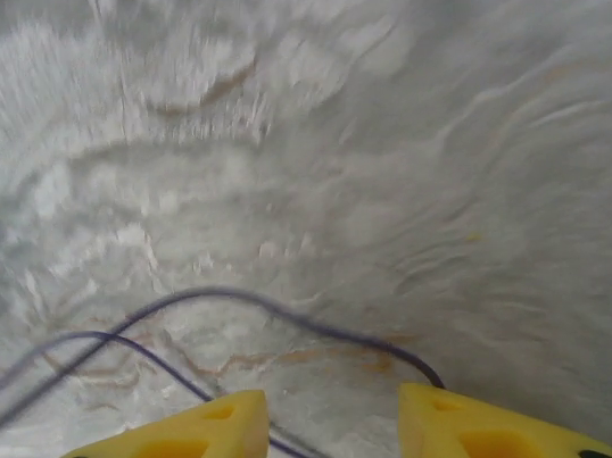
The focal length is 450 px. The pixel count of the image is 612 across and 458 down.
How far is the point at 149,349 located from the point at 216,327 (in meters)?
0.029

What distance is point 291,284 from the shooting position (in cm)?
11.1

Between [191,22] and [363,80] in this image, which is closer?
[363,80]

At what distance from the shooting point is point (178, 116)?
12.7 cm

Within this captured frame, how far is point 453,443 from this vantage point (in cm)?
6.5

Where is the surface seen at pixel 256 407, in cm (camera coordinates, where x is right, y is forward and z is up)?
(-0.9, 8.4, -3.4)

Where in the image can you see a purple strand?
(291, 315)

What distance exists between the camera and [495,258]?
0.086m

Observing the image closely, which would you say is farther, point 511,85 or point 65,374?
point 65,374

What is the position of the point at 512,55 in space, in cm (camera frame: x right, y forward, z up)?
(3.9, 8.3, 3.3)

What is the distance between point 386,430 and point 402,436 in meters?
0.011

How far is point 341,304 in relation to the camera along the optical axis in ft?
0.342

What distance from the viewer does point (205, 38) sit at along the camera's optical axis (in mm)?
120

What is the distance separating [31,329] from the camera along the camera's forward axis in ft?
0.561

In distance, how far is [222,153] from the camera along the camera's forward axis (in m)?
0.120

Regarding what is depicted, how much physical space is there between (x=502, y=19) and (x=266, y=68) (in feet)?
0.179

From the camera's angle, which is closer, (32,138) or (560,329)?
(560,329)

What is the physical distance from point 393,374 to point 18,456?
17.0 cm
